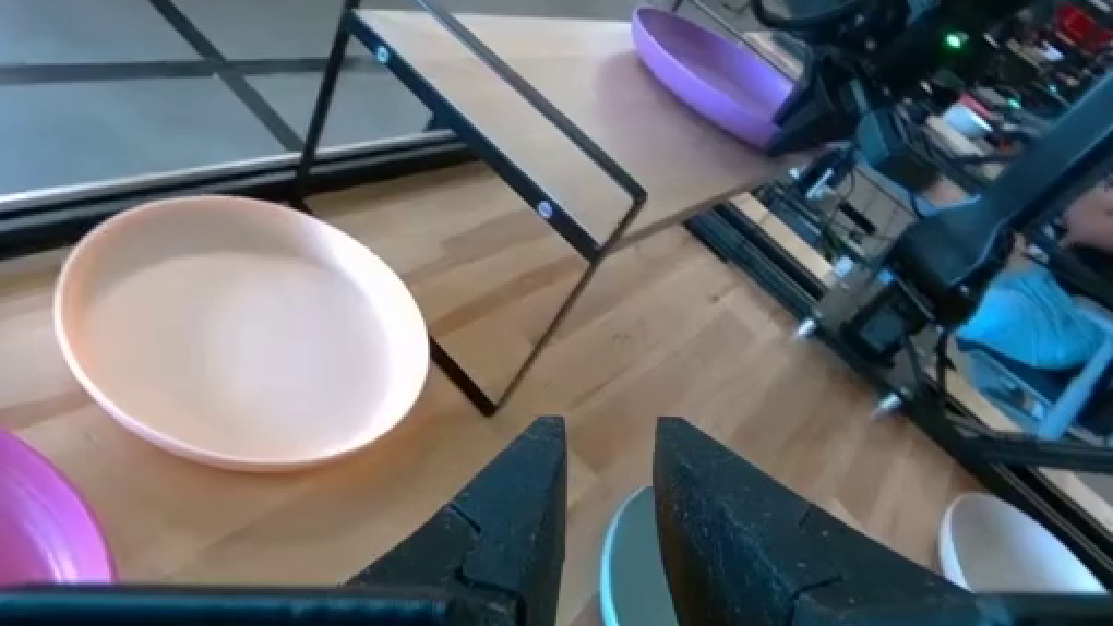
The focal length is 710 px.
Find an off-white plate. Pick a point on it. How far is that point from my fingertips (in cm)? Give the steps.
Where the fingertips would meet: pixel (620, 450), depth ≈ 11.0 cm
Off-white plate: pixel (241, 332), depth ≈ 38.8 cm
Forward = object depth - fingertip depth = 38.8 - 11.0 = 27.8 cm
Right of the fingertips ≈ -18.3 cm
Down from the fingertips ≈ -1.6 cm
Distance = √(forward² + right² + down²) = √(27.8² + (-18.3)² + (-1.6)²) = 33.3 cm
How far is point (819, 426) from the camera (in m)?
0.611
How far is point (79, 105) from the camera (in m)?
1.717
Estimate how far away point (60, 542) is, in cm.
26.1
